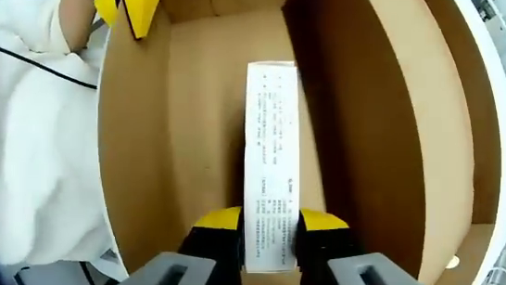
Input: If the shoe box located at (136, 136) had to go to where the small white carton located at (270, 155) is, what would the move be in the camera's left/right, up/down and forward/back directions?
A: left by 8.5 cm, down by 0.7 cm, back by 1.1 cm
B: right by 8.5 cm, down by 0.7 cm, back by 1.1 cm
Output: B
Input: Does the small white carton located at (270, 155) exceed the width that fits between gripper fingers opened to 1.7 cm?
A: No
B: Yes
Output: B
